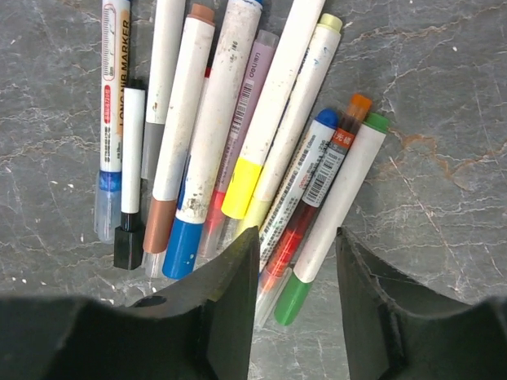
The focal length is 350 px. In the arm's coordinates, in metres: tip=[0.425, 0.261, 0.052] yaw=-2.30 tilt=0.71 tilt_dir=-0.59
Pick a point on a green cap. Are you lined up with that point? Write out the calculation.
Green cap: pixel (297, 289)
Going straight down, the gripper lands at: (306, 216)
Gap right in the picture ≈ -0.006 m
Gap up in the picture ≈ -0.041 m
Picture right, in the arm's axes = (cos(yaw), sin(yaw)) = (cos(-2.30), sin(-2.30)) = (-0.666, -0.746)
Picture up, in the arm's axes = (-sin(yaw), cos(yaw)) = (0.746, -0.666)
Move = gap right × picture right + gap up × picture up = -0.006 × (-0.666, -0.746) + (-0.041) × (0.746, -0.666) = (-0.027, 0.032) m
Goal = tip + move = (0.425, 0.261) + (-0.027, 0.032) = (0.398, 0.293) m
Length of the move = √((-0.027)² + 0.032²) = 0.042 m
Lined up (within 0.02 m)? 0.042 ≥ 0.02, so no
